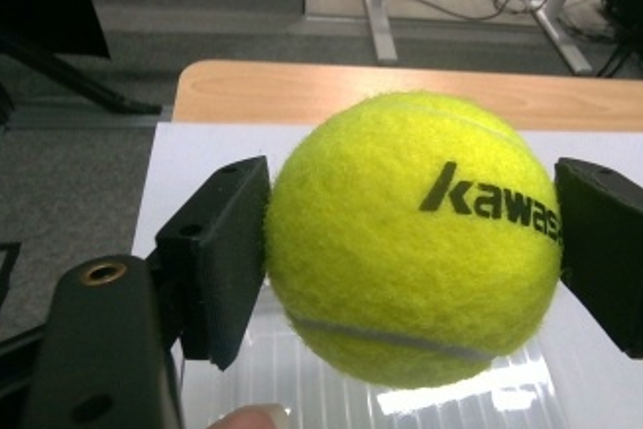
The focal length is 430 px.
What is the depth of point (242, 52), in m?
1.430
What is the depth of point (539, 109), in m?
0.387
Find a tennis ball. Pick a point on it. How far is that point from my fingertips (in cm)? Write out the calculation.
Where the fingertips would meet: pixel (401, 205), depth ≈ 10.8 cm
Tennis ball: pixel (413, 241), depth ≈ 6.4 cm
Forward = object depth − fingertip depth = 6.4 − 10.8 = -4.4 cm
Right of the fingertips ≈ 0.0 cm
Down from the fingertips ≈ 0.7 cm
Distance = √(forward² + right² + down²) = √((-4.4)² + 0.0² + 0.7²) = 4.5 cm
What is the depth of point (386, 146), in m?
0.069
